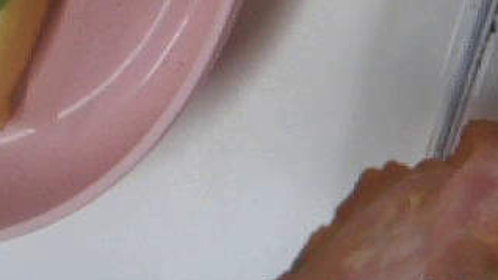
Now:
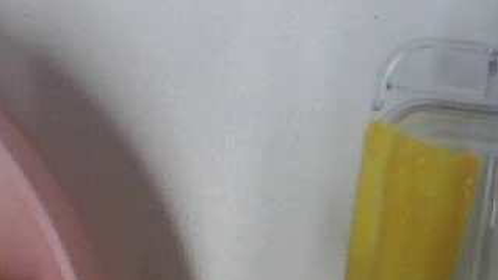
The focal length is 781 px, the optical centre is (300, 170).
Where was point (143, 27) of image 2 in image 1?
out of view
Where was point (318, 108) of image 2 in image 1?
out of view
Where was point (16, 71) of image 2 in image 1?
out of view
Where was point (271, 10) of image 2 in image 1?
out of view
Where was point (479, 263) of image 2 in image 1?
out of view
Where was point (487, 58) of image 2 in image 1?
out of view
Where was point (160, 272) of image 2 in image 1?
out of view
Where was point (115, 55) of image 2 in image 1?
out of view
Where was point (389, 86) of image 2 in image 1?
out of view
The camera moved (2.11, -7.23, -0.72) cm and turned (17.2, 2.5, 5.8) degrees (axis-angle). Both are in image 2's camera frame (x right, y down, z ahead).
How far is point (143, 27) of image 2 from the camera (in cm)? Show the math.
Same point in image 1: out of view, so can't triangulate
Estimated depth ≈ 19.2 cm
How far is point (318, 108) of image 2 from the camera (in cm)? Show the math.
Same point in image 1: out of view, so can't triangulate
Estimated depth ≈ 18.8 cm
